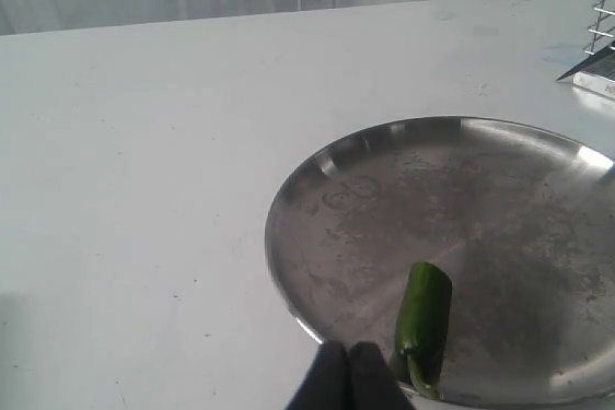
[request] Which way, left or right, should you tell someone standing in front of the camera and facing it to turn so the steel plate seen at <565, 256> is straight ahead?
[reply] left
[request] If this image were projected onto a see-through screen, is the steel plate seen at <565, 256> on the right or left for viewers on the projector's side?
[reply] right
